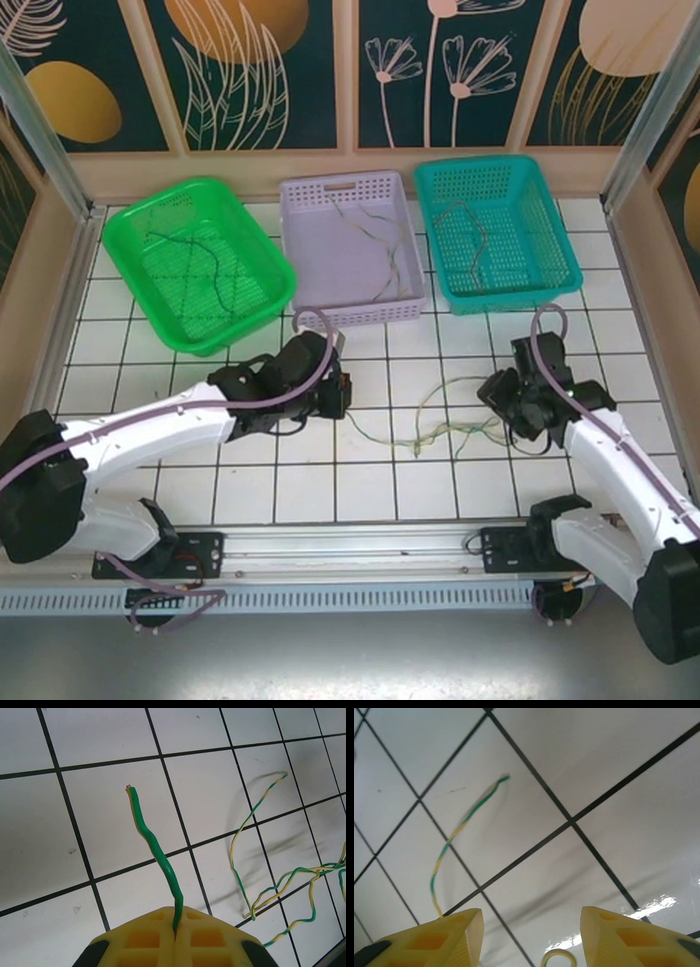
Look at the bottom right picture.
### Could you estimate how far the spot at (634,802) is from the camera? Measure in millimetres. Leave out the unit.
129

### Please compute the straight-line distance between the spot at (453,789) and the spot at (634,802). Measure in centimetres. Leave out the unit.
13.8

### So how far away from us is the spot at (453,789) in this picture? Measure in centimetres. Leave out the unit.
17.9

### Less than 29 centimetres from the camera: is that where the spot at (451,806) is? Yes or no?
yes

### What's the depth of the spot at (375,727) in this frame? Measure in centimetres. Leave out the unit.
20.1

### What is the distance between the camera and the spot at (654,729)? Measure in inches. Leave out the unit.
4.7

